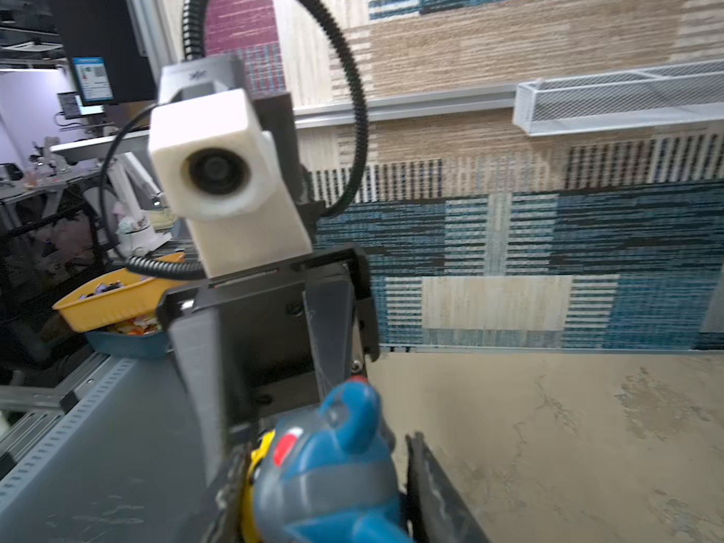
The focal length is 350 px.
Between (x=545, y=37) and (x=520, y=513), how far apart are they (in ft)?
1.868

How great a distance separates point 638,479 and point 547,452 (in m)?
0.091

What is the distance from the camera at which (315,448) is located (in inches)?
2.86

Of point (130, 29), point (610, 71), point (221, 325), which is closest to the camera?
point (221, 325)

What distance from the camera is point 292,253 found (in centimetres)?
17.6

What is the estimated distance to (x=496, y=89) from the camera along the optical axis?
0.519 m

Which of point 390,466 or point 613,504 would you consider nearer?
point 390,466

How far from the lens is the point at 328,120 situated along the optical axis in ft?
1.839

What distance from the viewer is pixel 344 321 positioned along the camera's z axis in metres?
0.139

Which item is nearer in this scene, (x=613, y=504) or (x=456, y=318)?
(x=613, y=504)

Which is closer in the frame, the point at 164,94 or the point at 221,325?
the point at 164,94

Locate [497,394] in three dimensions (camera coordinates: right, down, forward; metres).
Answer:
(0.204, 0.176, 0.569)

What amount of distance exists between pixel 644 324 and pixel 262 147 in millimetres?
782

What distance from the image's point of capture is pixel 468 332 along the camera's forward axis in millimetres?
732

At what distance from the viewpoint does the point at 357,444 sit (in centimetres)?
7.3

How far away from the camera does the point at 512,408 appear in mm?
546

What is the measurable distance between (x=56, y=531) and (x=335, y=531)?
57.9cm

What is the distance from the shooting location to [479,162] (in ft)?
1.951

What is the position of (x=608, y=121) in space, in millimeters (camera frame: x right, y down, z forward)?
(313, -181, 485)

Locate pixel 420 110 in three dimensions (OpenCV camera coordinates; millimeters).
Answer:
(85, -225, 537)

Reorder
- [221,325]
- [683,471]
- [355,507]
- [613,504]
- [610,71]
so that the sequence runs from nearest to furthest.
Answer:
[355,507] → [221,325] → [613,504] → [683,471] → [610,71]

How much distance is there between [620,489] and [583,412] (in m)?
0.106
